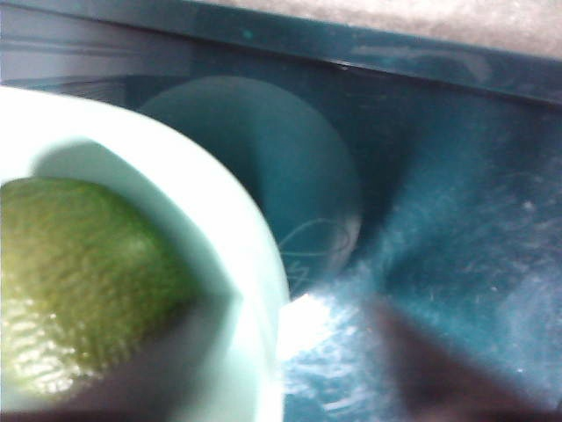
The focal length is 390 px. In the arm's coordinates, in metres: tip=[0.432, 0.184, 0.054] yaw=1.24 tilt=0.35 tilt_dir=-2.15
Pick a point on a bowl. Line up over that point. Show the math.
Bowl: at (57, 135)
Spot straight below the gripper: (291, 305)
Error right in the image ≈ -0.063 m
Error up in the image ≈ 0.051 m
Image right, in the arm's axes = (cos(yaw), sin(yaw)) = (cos(1.24), sin(1.24)) = (0.325, 0.946)
Image up, in the arm's axes = (-sin(yaw), cos(yaw)) = (-0.946, 0.325)
Move = error right × image right + error up × image up = -0.063 × (0.325, 0.946) + 0.051 × (-0.946, 0.325) = (-0.069, -0.043) m
Target = tip + move = (0.432, 0.184) + (-0.069, -0.043) = (0.363, 0.141) m
Length of the move = √((-0.069)² + (-0.043)²) = 0.081 m
Lined up already (within 0.02 m)? 0.081 ≥ 0.02, so no
